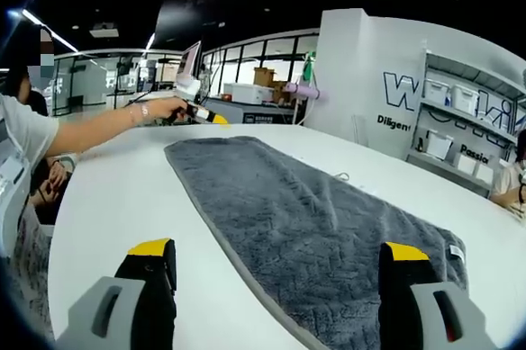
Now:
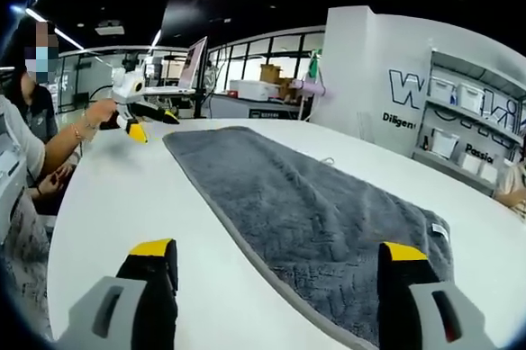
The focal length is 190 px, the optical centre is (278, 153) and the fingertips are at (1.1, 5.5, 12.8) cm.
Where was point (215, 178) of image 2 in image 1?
[220, 201]
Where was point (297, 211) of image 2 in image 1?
[312, 241]
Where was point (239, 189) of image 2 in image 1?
[247, 215]
